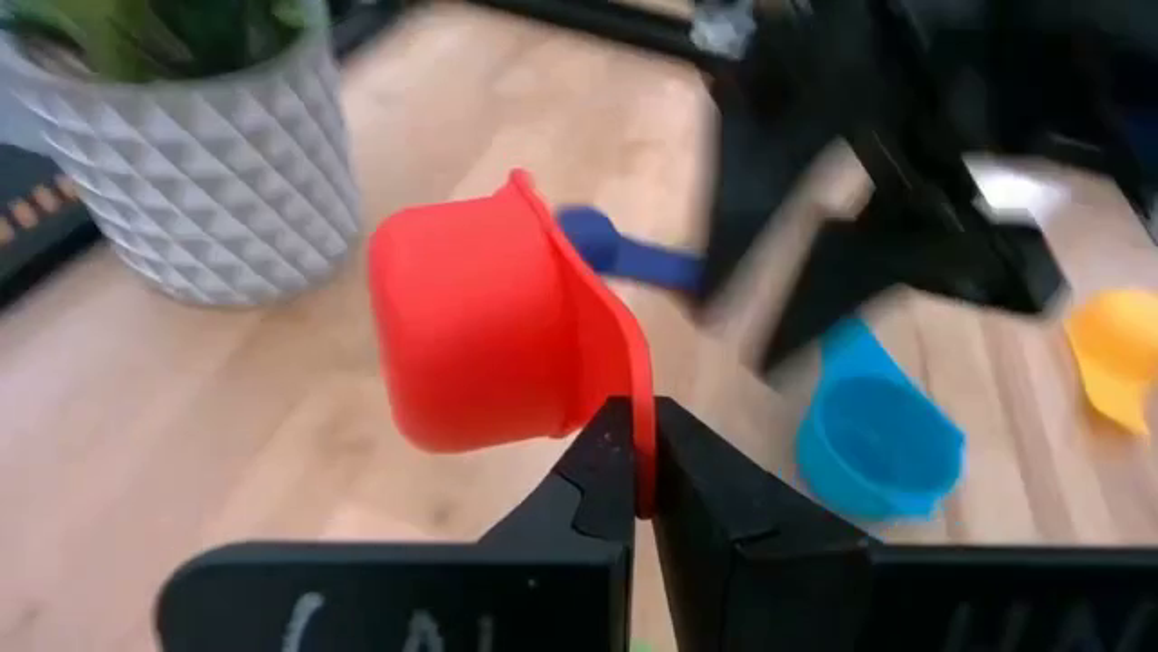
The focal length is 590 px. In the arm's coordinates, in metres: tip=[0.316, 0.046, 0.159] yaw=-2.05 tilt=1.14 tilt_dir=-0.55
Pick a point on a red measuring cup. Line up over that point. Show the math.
Red measuring cup: pixel (512, 341)
Going straight down, the gripper lands at: (637, 434)
Error right in the picture ≈ -0.024 m
Error up in the picture ≈ 0.036 m
Picture right, in the arm's axes = (cos(yaw), sin(yaw)) = (cos(-2.05), sin(-2.05)) = (-0.461, -0.887)
Picture up, in the arm's axes = (-sin(yaw), cos(yaw)) = (0.887, -0.461)
Move = error right × picture right + error up × picture up = -0.024 × (-0.461, -0.887) + 0.036 × (0.887, -0.461) = (0.043, 0.005) m
Goal = tip + move = (0.316, 0.046) + (0.043, 0.005) = (0.359, 0.051) m
Length of the move = √(0.043² + 0.005²) = 0.043 m
Lined up already (within 0.02 m)? 0.043 ≥ 0.02, so no
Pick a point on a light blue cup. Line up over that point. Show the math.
Light blue cup: pixel (878, 441)
Going straight down, the gripper lands at: (637, 434)
Error right in the picture ≈ 0.170 m
Error up in the picture ≈ 0.112 m
Picture right, in the arm's axes = (cos(yaw), sin(yaw)) = (cos(-2.05), sin(-2.05)) = (-0.461, -0.887)
Picture up, in the arm's axes = (-sin(yaw), cos(yaw)) = (0.887, -0.461)
Move = error right × picture right + error up × picture up = 0.170 × (-0.461, -0.887) + 0.112 × (0.887, -0.461) = (0.021, -0.202) m
Goal = tip + move = (0.316, 0.046) + (0.021, -0.202) = (0.337, -0.156) m
Length of the move = √(0.021² + (-0.202)²) = 0.203 m
Lined up already (within 0.02 m)? 0.203 ≥ 0.02, so no
